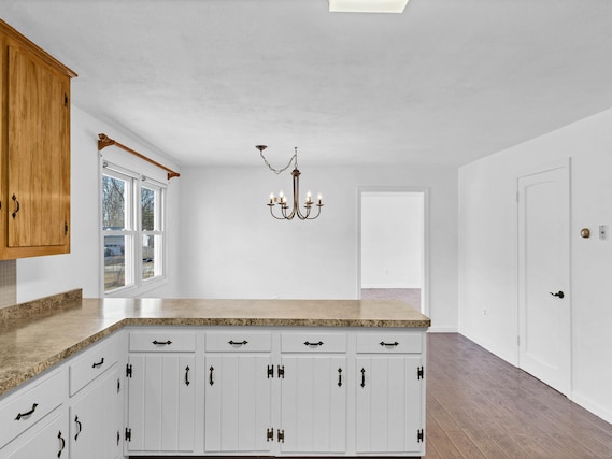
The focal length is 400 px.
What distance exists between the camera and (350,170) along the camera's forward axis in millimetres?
5906

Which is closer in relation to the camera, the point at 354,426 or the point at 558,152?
the point at 354,426

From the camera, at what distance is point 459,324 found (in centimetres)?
588

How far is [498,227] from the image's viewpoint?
4831 millimetres

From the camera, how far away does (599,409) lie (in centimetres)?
325

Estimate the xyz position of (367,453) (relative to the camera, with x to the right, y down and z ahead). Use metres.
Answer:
(0.36, 1.31, 2.37)

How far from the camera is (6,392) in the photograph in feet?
4.62

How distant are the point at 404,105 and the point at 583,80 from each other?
111cm

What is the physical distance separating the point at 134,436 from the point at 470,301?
4.61 meters

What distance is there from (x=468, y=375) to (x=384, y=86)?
3064 millimetres

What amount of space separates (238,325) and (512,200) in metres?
3.57

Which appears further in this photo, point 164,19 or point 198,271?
point 198,271

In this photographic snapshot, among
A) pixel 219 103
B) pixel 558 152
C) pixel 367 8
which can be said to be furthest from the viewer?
pixel 558 152

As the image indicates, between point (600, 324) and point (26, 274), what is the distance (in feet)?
13.8

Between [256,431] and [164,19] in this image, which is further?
[256,431]

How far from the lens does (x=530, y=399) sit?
3585 mm

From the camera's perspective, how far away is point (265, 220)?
593 cm

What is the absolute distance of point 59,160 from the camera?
226 cm

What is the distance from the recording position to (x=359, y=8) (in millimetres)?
1688

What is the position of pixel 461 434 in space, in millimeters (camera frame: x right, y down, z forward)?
(1117, 1474, 2923)

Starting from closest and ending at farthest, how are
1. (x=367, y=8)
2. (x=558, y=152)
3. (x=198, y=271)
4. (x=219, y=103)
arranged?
1. (x=367, y=8)
2. (x=219, y=103)
3. (x=558, y=152)
4. (x=198, y=271)

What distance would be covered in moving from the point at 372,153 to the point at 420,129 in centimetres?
112

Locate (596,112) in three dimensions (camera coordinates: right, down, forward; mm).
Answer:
(2312, -935, 3281)
